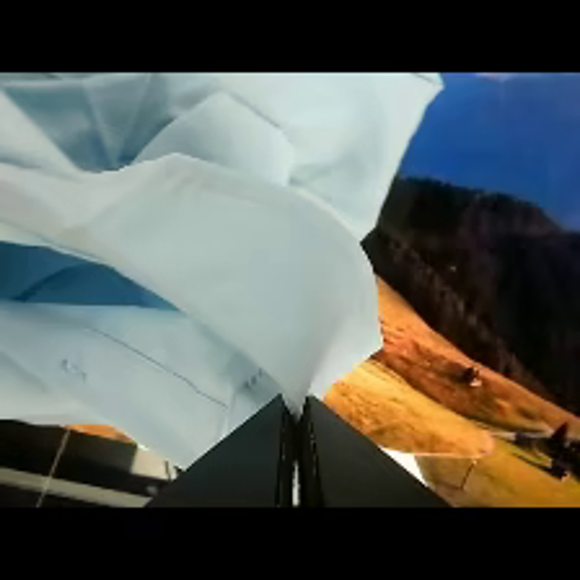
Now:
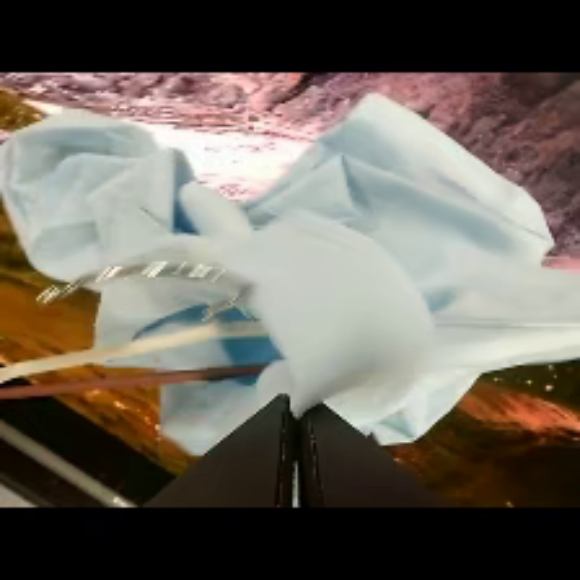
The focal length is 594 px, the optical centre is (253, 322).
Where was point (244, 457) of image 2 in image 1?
on the gripper
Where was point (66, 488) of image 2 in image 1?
out of view
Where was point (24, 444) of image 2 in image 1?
out of view
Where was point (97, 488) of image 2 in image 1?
out of view
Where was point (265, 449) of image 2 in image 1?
on the gripper
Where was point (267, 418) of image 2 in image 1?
on the gripper
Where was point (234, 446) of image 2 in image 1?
on the gripper
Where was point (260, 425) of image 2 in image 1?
on the gripper
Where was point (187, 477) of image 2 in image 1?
on the gripper
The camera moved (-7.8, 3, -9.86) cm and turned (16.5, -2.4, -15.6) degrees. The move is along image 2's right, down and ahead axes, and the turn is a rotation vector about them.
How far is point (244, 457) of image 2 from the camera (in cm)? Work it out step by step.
Match in image 1: it moves with the camera, so can't triangulate
Estimated depth ≈ 12.1 cm
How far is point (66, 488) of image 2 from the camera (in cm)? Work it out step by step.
Match in image 1: out of view, so can't triangulate
Estimated depth ≈ 50.6 cm
